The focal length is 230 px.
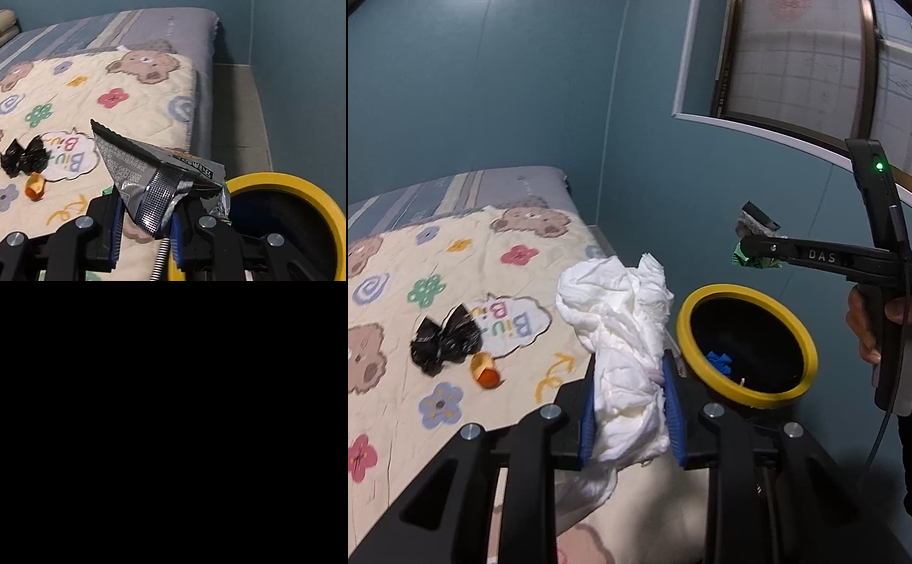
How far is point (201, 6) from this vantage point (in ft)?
4.686

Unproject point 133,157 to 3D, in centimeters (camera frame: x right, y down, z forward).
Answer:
(-1.9, 0.8, 10.5)

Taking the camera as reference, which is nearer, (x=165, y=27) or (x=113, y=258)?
(x=113, y=258)

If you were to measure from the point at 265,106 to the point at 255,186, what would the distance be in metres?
0.986

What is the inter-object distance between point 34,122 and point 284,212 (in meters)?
0.635

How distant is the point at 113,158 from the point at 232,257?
0.228ft

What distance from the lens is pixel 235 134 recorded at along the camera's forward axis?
1.188 m

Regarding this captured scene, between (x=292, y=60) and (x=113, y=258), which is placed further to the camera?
(x=292, y=60)

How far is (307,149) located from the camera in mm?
616

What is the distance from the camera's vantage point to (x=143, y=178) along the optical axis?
10.1cm

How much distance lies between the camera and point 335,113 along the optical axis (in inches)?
17.91

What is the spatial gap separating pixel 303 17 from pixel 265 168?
0.676 meters

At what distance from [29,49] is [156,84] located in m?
1.164

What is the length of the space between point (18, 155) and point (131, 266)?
35.0 cm

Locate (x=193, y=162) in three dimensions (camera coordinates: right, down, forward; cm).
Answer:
(1.1, 1.2, 12.4)

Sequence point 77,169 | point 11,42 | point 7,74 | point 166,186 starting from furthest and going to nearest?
1. point 11,42
2. point 7,74
3. point 77,169
4. point 166,186

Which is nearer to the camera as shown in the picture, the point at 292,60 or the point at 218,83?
the point at 292,60

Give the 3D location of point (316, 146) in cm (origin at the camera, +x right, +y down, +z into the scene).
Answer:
(41.6, 2.6, 56.3)

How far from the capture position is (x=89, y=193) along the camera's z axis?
0.376 meters

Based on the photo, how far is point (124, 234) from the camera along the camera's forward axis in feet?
1.033

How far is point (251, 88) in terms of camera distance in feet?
4.839

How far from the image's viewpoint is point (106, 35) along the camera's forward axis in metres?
1.118

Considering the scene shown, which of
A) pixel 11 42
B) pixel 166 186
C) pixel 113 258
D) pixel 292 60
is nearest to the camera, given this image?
pixel 113 258
